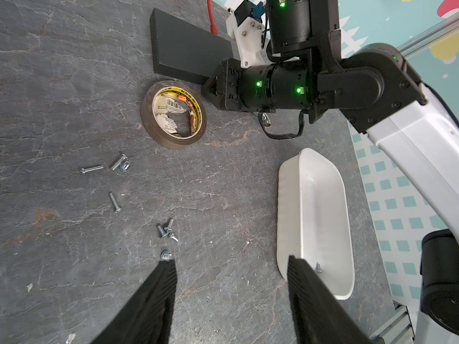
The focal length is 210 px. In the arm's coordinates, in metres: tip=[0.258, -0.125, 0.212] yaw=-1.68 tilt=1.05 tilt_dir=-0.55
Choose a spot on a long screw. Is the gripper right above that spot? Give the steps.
Long screw: at (85, 170)
Where the gripper would land: (124, 264)
Gap right in the picture ≈ -0.060 m
Gap up in the picture ≈ 0.092 m
Picture right, in the arm's axes = (cos(yaw), sin(yaw)) = (cos(-1.68), sin(-1.68)) = (-0.109, -0.994)
Picture up, in the arm's axes = (-sin(yaw), cos(yaw)) = (0.994, -0.109)
Move = gap right × picture right + gap up × picture up = -0.060 × (-0.109, -0.994) + 0.092 × (0.994, -0.109) = (0.098, 0.050) m
New position = tip + move = (0.258, -0.125) + (0.098, 0.050) = (0.356, -0.075) m
Distance to move = √(0.098² + 0.050²) = 0.110 m
Lined up (within 0.02 m)? 0.110 ≥ 0.02, so no
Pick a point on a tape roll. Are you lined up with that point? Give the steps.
Tape roll: at (167, 92)
Where the gripper would land: (124, 264)
Gap right in the picture ≈ 0.016 m
Gap up in the picture ≈ 0.222 m
Picture right, in the arm's axes = (cos(yaw), sin(yaw)) = (cos(-1.68), sin(-1.68)) = (-0.109, -0.994)
Picture up, in the arm's axes = (-sin(yaw), cos(yaw)) = (0.994, -0.109)
Move = gap right × picture right + gap up × picture up = 0.016 × (-0.109, -0.994) + 0.222 × (0.994, -0.109) = (0.219, -0.040) m
New position = tip + move = (0.258, -0.125) + (0.219, -0.040) = (0.477, -0.165) m
Distance to move = √(0.219² + (-0.040)²) = 0.223 m
Lined up (within 0.02 m)? 0.223 ≥ 0.02, so no
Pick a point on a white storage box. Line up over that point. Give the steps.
White storage box: at (313, 231)
Where the gripper would land: (124, 264)
Gap right in the picture ≈ 0.373 m
Gap up in the picture ≈ 0.053 m
Picture right, in the arm's axes = (cos(yaw), sin(yaw)) = (cos(-1.68), sin(-1.68)) = (-0.109, -0.994)
Picture up, in the arm's axes = (-sin(yaw), cos(yaw)) = (0.994, -0.109)
Move = gap right × picture right + gap up × picture up = 0.373 × (-0.109, -0.994) + 0.053 × (0.994, -0.109) = (0.012, -0.377) m
New position = tip + move = (0.258, -0.125) + (0.012, -0.377) = (0.270, -0.502) m
Distance to move = √(0.012² + (-0.377)²) = 0.377 m
Already lined up (within 0.02 m)? 0.377 ≥ 0.02, so no
